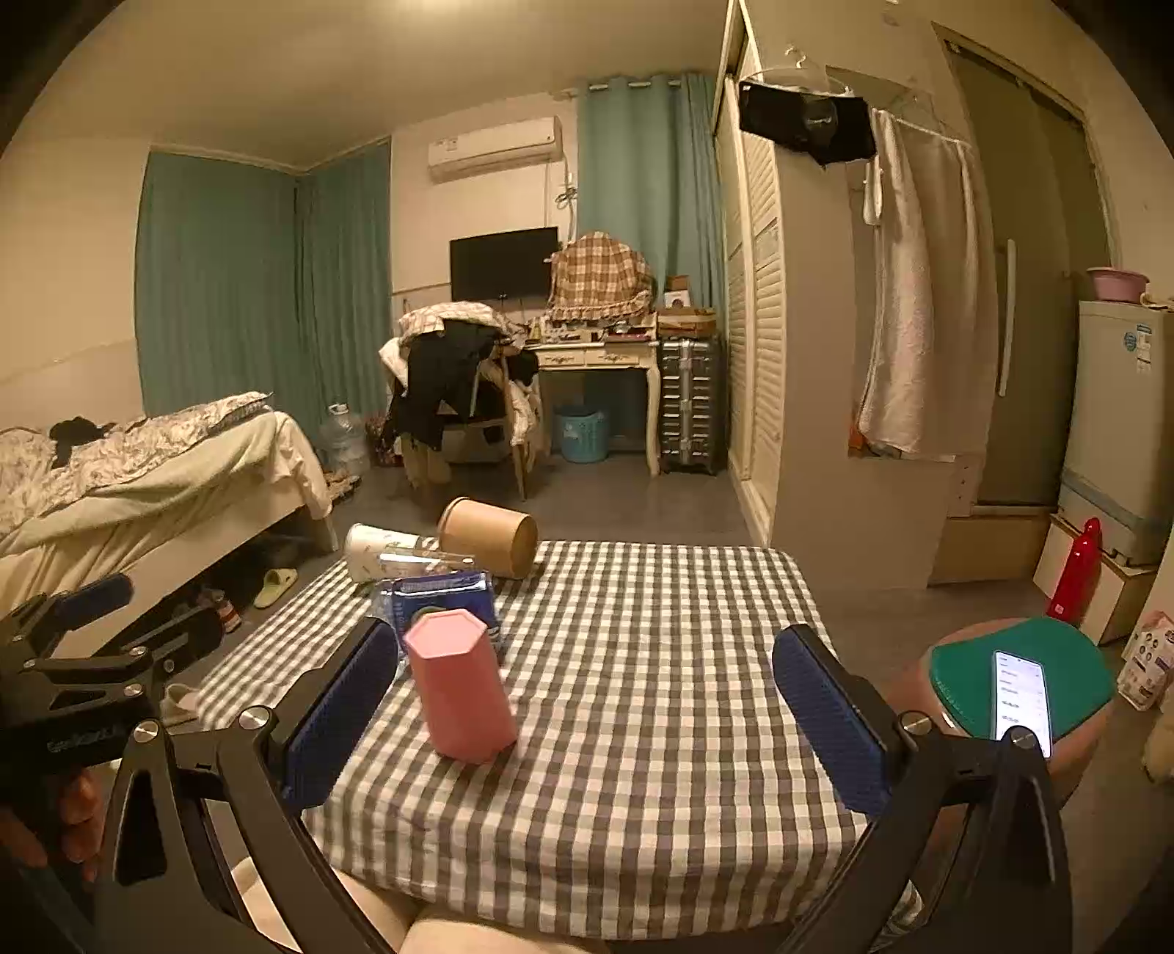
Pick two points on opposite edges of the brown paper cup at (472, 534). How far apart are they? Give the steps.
Physical size ≈ 11.2 cm
Opposite edges: (438, 525), (534, 551)
Apparent size = √((534 - 438)² + (551 - 525)²) = 99 px
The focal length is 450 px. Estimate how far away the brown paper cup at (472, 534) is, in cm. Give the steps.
Distance from the camera = focal length · physical size / apparent size = 450 · 11.2 / 99 = 50.9 cm
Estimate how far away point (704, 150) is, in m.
2.05
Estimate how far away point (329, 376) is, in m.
3.19
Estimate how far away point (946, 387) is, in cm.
93.8
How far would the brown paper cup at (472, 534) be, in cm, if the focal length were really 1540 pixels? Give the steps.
Distance from the camera = focal length · physical size / apparent size = 1540 · 11.2 / 99 = 174.2 cm
